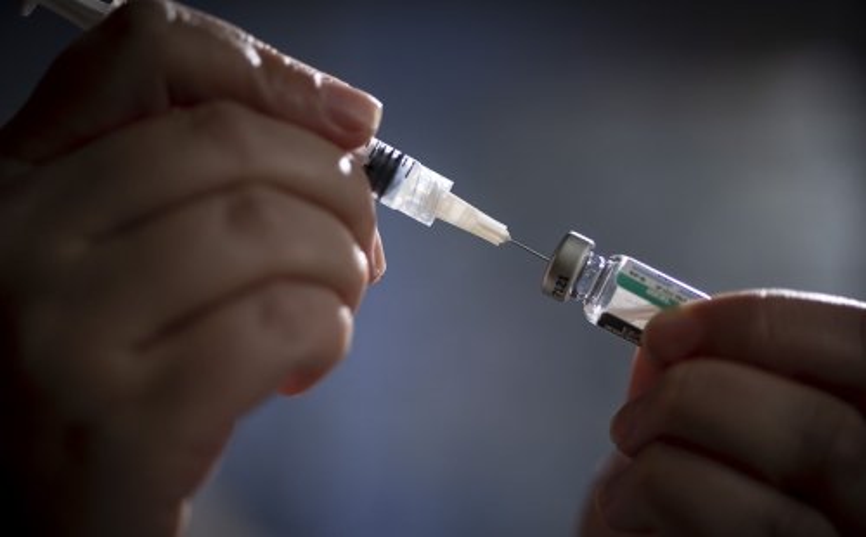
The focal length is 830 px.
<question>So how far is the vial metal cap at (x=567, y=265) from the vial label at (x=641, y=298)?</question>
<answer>0.016 m</answer>
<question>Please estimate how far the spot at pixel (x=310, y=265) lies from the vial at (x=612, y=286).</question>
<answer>0.073 m</answer>
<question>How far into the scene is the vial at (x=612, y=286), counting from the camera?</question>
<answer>0.171 m</answer>
